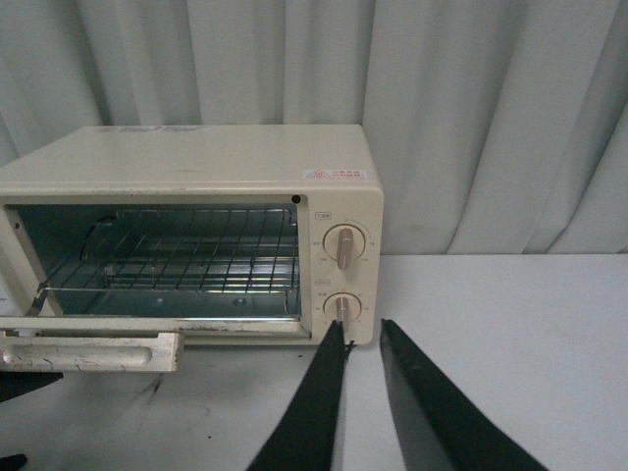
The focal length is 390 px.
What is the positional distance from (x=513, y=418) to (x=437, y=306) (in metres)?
0.164

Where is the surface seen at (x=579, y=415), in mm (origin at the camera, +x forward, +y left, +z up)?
(369, -252, -167)

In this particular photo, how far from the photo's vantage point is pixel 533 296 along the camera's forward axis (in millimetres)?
521

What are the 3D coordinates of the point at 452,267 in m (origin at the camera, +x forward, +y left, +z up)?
(0.577, -0.204, -0.040)

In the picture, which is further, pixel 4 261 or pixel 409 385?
pixel 4 261

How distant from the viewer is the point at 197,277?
1.614ft

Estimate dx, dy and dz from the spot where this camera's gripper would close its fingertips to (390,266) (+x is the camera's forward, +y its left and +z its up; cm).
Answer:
(47.8, -10.3, -1.6)

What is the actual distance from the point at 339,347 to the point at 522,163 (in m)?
0.501

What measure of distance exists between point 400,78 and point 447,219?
8.58 inches

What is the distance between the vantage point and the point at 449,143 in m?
0.499

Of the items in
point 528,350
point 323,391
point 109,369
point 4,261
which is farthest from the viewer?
point 528,350

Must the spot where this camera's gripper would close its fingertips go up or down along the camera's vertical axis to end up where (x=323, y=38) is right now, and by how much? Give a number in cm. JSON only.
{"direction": "up", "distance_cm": 24.5}

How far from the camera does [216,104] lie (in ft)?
1.563

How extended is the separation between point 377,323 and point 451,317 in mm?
96

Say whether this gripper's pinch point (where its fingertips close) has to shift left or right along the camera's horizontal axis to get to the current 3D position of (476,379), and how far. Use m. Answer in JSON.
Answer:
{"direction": "right", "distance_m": 0.161}

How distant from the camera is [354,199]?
322 mm

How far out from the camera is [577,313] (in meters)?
0.493

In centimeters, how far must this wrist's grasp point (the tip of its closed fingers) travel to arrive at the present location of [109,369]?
22.2

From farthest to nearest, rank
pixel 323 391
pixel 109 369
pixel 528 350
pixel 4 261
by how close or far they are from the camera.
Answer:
pixel 528 350 → pixel 4 261 → pixel 109 369 → pixel 323 391

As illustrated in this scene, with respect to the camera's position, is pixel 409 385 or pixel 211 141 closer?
pixel 409 385

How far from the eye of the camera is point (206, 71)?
0.452 m

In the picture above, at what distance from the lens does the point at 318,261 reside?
1.153ft

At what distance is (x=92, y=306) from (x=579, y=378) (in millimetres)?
545

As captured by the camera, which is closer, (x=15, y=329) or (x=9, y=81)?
(x=15, y=329)

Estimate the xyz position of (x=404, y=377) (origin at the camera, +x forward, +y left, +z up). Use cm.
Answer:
(7.7, -1.8, -2.7)

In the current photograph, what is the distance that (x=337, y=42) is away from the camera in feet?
1.416

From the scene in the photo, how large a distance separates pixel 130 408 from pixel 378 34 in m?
0.457
